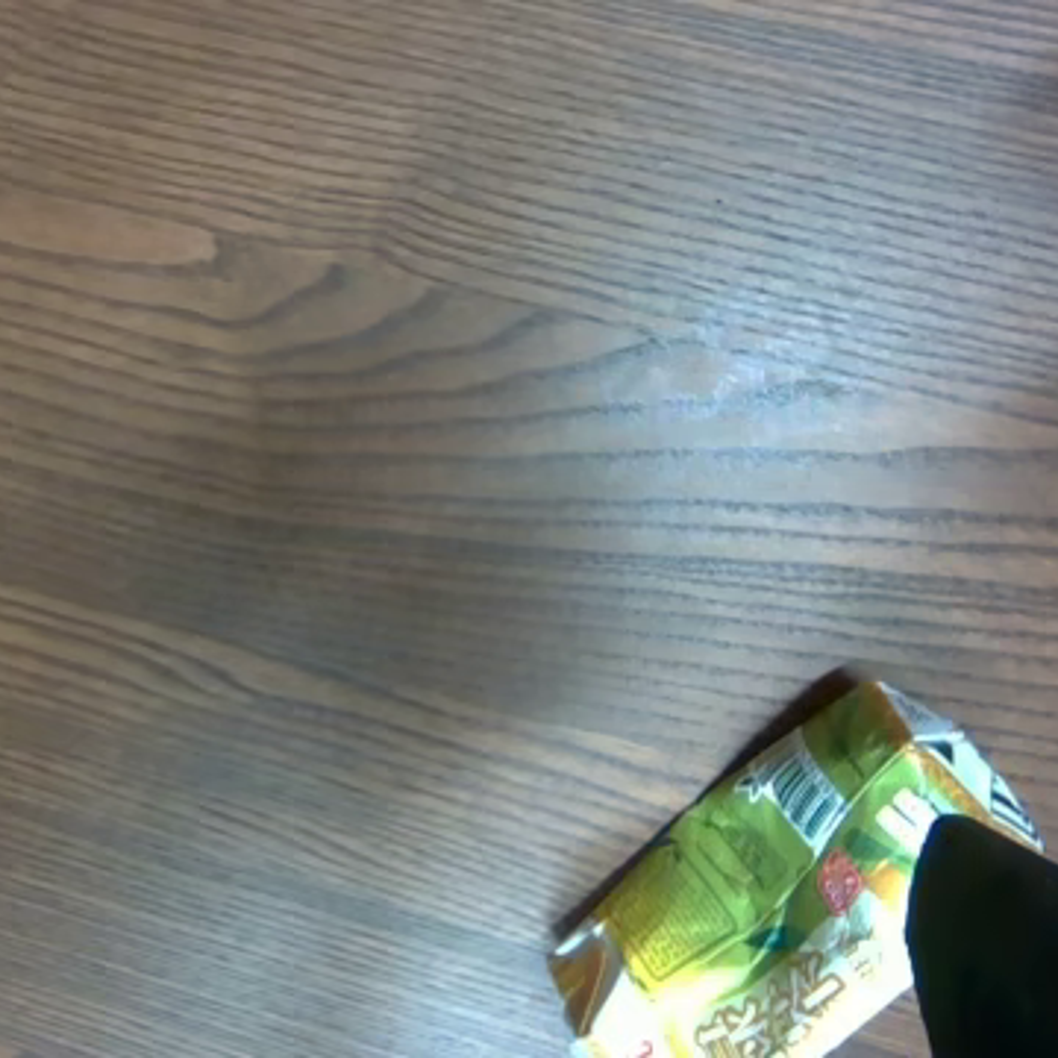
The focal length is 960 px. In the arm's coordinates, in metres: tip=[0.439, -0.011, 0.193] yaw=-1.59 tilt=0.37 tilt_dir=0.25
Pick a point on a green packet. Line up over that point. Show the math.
Green packet: pixel (736, 956)
Where the gripper would land: (453, 575)
Offset right in the image ≈ 0.080 m
Offset up in the image ≈ -0.096 m
Image right, in the arm's axes = (cos(yaw), sin(yaw)) = (cos(-1.59), sin(-1.59)) = (-0.019, -1.000)
Image up, in the arm's axes = (-sin(yaw), cos(yaw)) = (1.000, -0.019)
Move = offset right × image right + offset up × image up = 0.080 × (-0.019, -1.000) + (-0.096) × (1.000, -0.019) = (-0.098, -0.078) m
Target = tip + move = (0.439, -0.011) + (-0.098, -0.078) = (0.341, -0.089) m
Length of the move = √((-0.098)² + (-0.078)²) = 0.125 m
Lined up before moving (within 0.02 m)? 0.125 ≥ 0.02, so no
